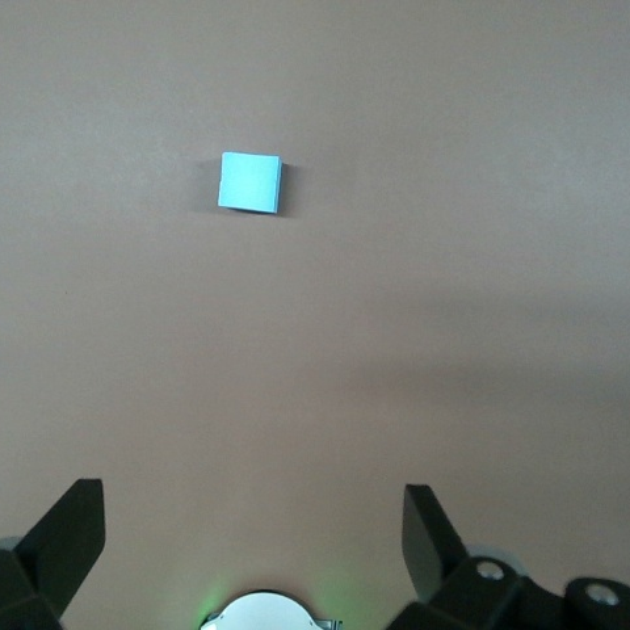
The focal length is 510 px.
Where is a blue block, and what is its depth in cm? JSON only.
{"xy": [251, 181], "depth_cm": 54.6}
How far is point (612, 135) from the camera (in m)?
0.580
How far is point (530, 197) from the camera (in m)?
0.596
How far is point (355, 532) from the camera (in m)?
0.684
